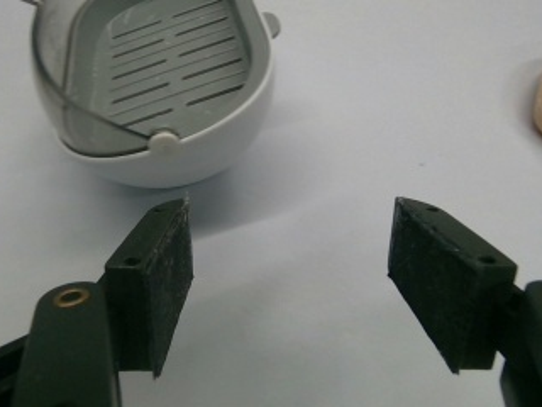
Q: Where along the depth axis is the soap dish at pixel (156, 83), counting from the camera?
A: Approximately 14.7 centimetres.
Q: I need to know if point (202, 287) is closer than 6 centimetres to the camera.
A: No.
Q: Tell me the distance between the camera and point (112, 250).
A: Approximately 14.3 centimetres.
Q: Work out which of point (31, 75) and point (68, 16) is closer to the camera.
A: Point (68, 16).
Q: ok so point (341, 133) and point (224, 192), which one is further away from the camera in this shot
A: Point (341, 133).
Q: What's the distance to point (104, 65) from the camera position?
A: Approximately 15.8 centimetres.
